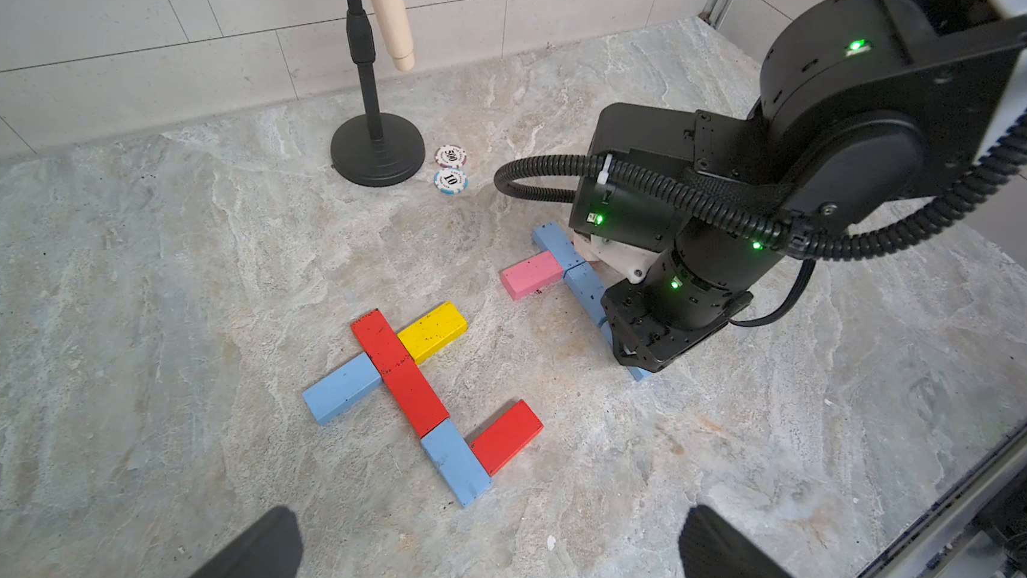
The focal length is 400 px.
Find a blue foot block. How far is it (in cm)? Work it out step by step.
Location: (550, 237)
Endpoints: (540, 225), (571, 268)
Apparent size = √((571 − 540)² + (268 − 225)²) = 53 px
True size ≈ 5.9 cm
Distance = focal length × true size ÷ apparent size = 400 × 5.9 ÷ 53 = 44.5 cm
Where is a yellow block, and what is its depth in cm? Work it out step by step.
Location: (442, 325)
Endpoints: (407, 349), (459, 313)
Apparent size = √((459 − 407)² + (349 − 313)²) = 63 px
True size ≈ 5.7 cm
Distance = focal length × true size ÷ apparent size = 400 × 5.7 ÷ 63 = 36.2 cm
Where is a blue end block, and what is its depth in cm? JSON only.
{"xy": [454, 459], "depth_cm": 32.0}
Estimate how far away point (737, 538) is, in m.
0.078
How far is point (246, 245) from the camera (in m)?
0.424
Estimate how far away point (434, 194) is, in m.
0.481
